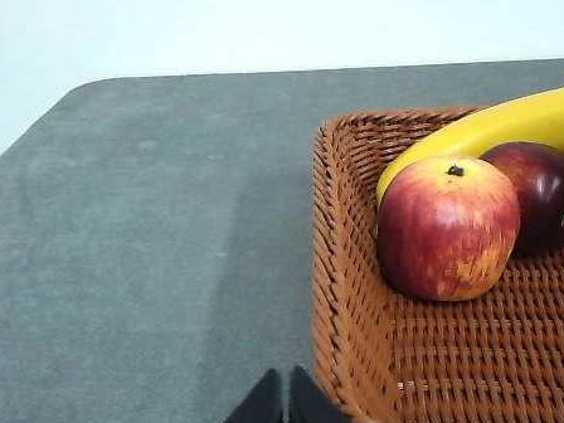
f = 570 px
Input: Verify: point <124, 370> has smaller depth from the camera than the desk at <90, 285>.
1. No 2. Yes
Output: 2.
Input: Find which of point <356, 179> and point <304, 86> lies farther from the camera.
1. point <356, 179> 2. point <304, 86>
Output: 2.
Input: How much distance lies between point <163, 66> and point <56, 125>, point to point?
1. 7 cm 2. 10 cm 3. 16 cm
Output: 3.
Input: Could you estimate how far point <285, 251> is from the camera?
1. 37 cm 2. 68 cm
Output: 1.
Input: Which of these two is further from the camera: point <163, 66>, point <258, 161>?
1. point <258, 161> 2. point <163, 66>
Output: 2.
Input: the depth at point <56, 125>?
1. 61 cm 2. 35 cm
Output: 1.
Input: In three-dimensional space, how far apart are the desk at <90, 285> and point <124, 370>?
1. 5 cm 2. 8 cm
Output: 2.
